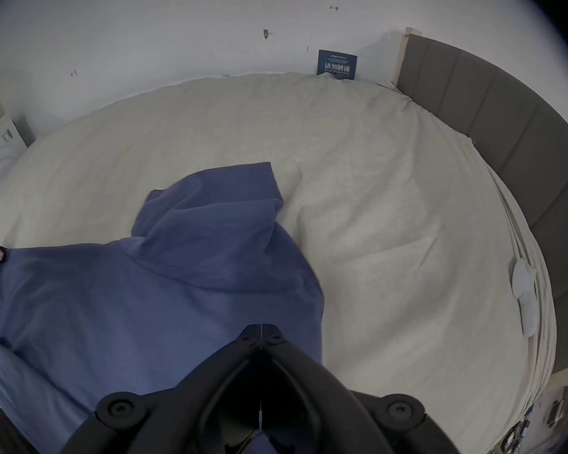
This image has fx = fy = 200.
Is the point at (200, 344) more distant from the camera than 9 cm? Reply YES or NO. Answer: YES
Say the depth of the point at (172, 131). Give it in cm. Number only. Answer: 33.3
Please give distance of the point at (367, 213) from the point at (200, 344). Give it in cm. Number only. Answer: 22.5
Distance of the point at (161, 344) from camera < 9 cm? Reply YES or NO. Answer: NO
